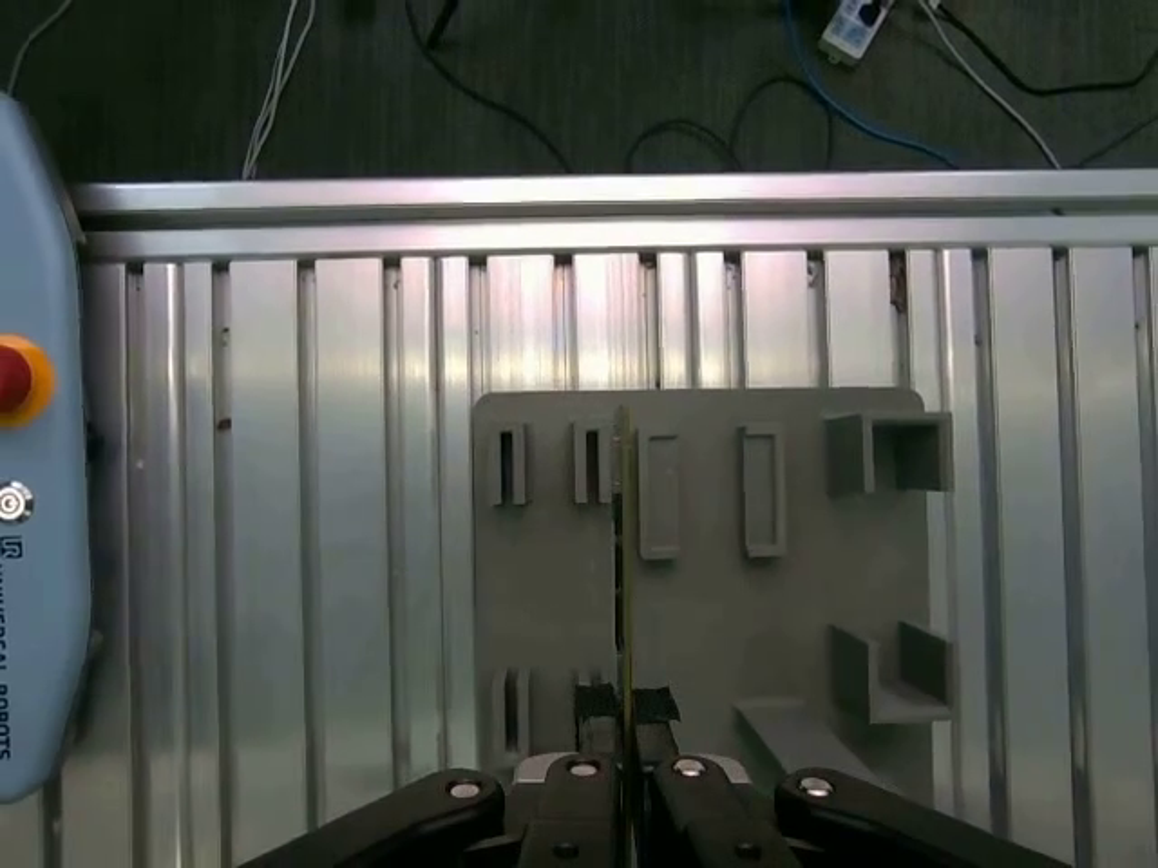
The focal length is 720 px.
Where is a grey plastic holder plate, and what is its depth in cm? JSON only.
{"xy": [757, 561], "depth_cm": 32.5}
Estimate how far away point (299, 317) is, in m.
0.334
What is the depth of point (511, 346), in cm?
33.4
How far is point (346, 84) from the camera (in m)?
1.165
